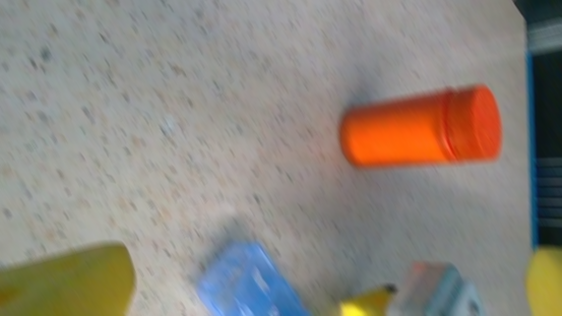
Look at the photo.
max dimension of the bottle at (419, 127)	0.117 m
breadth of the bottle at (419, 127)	0.049 m
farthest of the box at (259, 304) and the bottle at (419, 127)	the bottle
